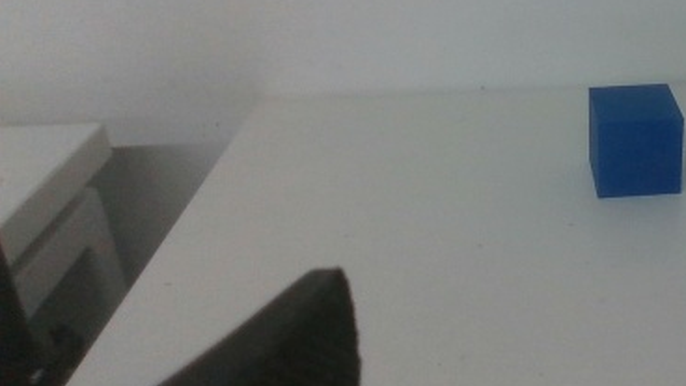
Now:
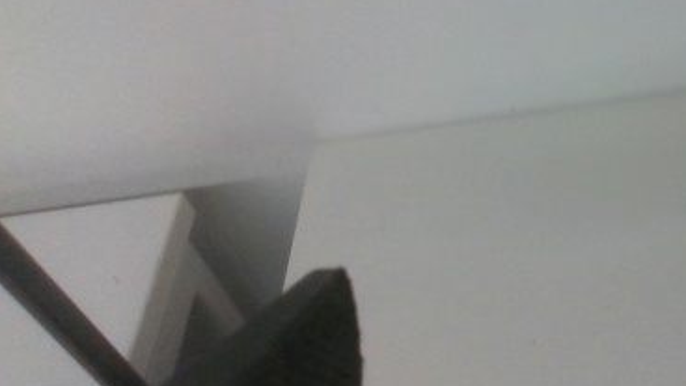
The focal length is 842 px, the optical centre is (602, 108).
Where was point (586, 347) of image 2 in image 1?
[520, 250]
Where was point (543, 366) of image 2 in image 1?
[467, 262]
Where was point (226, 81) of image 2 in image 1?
out of view
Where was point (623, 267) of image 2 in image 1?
[573, 194]
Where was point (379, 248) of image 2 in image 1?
[299, 170]
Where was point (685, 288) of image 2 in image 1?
[641, 210]
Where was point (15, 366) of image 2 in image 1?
out of view
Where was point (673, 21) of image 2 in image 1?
out of view
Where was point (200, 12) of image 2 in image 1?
out of view
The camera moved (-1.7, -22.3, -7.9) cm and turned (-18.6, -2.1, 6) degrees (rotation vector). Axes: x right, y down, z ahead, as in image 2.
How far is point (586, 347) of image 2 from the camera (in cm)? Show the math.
Match in image 1: (520, 250)
Lens distortion: small
Corrected for the turn = (520, 250) rotated by (18.6, 2.1, -6) degrees = (552, -19)
Shift in y = -19 - 347 = -366 px
Pixels from centre = -19 - 108 = -127 px
Depth = (focal length * move down - pixels from centre * move ahead) / shift = (842 * (-22.3) - (-127) * (-7.9)) / (-366) = (-18776.6 - 1003.3) / (-366) = -19779.9 / (-366) = 54.0 cm
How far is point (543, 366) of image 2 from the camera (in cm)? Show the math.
Match in image 1: (467, 262)
Lens distortion: small
Corrected for the turn = (467, 262) rotated by (18.6, 2.1, -6) degrees = (502, -2)
Shift in y = -2 - 366 = -368 px
Pixels from centre = -2 - 108 = -110 px
Depth = (focal length * move down - pixels from centre * move ahead) / shift = (842 * (-22.3) - (-110) * (-7.9)) / (-368) = (-18776.6 - 869) / (-368) = -19645.6 / (-368) = 53.4 cm
